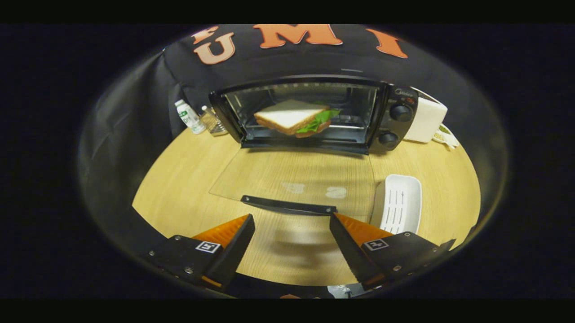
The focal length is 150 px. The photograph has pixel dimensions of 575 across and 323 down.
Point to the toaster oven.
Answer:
(314,114)

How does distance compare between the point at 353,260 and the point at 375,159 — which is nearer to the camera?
the point at 353,260

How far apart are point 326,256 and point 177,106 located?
0.657 metres

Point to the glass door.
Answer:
[292,175]

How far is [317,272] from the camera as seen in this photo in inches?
6.16

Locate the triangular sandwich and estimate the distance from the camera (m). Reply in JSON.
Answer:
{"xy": [292, 117], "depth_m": 0.249}

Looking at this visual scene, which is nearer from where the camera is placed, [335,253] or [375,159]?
[335,253]

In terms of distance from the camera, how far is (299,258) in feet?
0.579

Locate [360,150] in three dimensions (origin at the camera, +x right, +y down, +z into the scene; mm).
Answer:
(123, -34, 239)

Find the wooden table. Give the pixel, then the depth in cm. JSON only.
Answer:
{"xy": [179, 188], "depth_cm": 31.5}

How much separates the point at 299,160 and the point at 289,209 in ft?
0.374

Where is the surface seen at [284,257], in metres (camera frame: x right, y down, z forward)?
(-0.011, 0.156, 0.182)

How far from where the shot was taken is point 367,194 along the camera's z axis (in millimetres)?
210

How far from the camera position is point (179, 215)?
261 millimetres

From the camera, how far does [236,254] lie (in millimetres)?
86

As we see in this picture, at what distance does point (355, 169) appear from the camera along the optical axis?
24.4cm

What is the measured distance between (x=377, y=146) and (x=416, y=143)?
5.89 inches

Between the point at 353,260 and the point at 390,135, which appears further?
the point at 390,135

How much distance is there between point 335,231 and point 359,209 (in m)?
0.095

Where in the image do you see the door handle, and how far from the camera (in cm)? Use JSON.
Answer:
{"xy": [288, 206], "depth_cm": 20.9}

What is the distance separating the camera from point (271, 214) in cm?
22.8

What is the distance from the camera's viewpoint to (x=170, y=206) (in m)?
0.284
